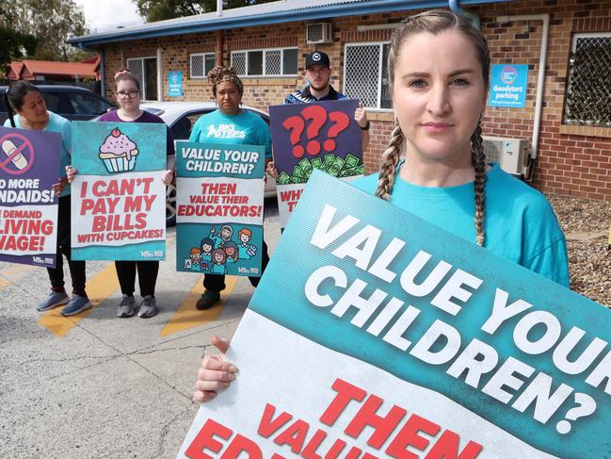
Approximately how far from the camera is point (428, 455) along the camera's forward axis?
1.24m

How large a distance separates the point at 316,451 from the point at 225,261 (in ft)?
11.6

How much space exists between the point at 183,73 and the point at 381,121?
7.13 meters

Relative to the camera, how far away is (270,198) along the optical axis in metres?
8.73

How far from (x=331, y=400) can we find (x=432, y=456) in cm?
25

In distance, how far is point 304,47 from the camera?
1202 cm

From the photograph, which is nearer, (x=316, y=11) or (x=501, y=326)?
(x=501, y=326)

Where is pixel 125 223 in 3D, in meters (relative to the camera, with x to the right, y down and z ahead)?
(-1.43, -0.04, 4.48)

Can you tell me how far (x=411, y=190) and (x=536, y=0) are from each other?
854 centimetres

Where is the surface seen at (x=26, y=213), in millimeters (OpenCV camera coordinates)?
(-2190, -126, 4438)

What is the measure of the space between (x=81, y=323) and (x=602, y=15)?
25.8 feet

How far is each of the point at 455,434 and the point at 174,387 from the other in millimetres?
2602

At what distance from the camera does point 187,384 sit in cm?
355

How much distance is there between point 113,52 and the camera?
1853 cm

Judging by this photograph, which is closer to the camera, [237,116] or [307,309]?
[307,309]

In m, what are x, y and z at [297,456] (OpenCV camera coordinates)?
(-0.02, 0.52, 1.30)

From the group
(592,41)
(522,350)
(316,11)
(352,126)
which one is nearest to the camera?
(522,350)

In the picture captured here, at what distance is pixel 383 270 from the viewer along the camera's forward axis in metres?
1.25

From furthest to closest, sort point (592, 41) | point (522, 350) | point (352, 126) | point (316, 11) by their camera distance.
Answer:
point (316, 11) → point (592, 41) → point (352, 126) → point (522, 350)

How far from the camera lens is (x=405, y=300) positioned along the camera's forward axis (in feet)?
4.06

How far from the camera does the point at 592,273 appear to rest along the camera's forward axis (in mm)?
5137

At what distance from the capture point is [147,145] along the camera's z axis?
4.43 m

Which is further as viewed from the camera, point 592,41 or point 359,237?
point 592,41
